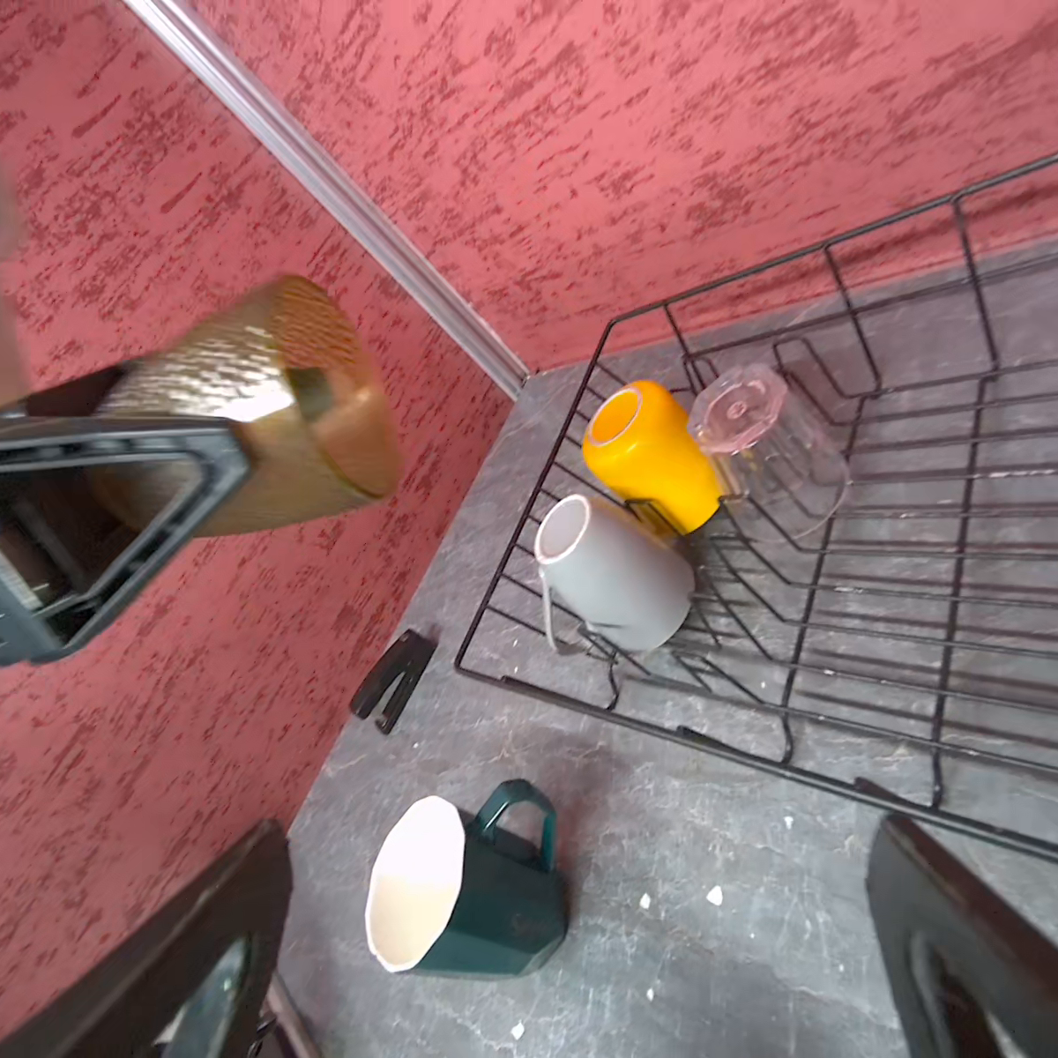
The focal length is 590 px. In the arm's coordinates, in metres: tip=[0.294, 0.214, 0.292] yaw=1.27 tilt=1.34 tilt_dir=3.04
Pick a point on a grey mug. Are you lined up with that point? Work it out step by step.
Grey mug: at (614, 576)
Going straight down, the gripper lands: below the picture
Offset right in the picture ≈ -0.107 m
Offset up in the picture ≈ 0.229 m
Picture right, in the arm's axes = (cos(yaw), sin(yaw)) = (cos(1.27), sin(1.27)) = (0.296, 0.955)
Picture up, in the arm's axes = (-sin(yaw), cos(yaw)) = (-0.955, 0.296)
Move = offset right · picture right + offset up · picture up = -0.107 · (0.296, 0.955) + 0.229 · (-0.955, 0.296) = (-0.250, -0.034) m
New position = tip + move = (0.294, 0.214) + (-0.250, -0.034) = (0.044, 0.180) m
Length of the move = √((-0.250)² + (-0.034)²) = 0.252 m
Lined up (within 0.02 m)? 0.252 ≥ 0.02, so no
